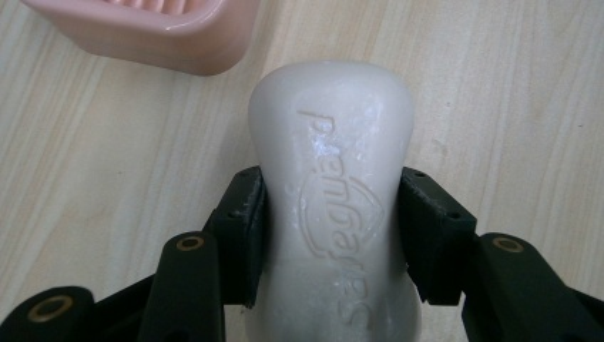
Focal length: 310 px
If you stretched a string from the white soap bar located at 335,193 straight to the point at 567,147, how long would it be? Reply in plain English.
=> The distance separating the white soap bar located at 335,193 and the point at 567,147 is roughly 13.0 centimeters.
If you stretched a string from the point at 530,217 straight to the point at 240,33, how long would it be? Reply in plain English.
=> The distance separating the point at 530,217 and the point at 240,33 is roughly 14.8 centimeters.
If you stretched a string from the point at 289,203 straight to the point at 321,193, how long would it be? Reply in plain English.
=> The distance separating the point at 289,203 and the point at 321,193 is roughly 0.8 centimeters.
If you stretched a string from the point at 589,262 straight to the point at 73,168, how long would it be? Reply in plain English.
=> The distance separating the point at 589,262 and the point at 73,168 is roughly 22.9 centimeters.
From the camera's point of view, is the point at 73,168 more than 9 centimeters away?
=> yes
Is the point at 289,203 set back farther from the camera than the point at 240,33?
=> no
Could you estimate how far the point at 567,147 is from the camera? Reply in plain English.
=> Measured from the camera, the point at 567,147 is 13.7 centimeters away.
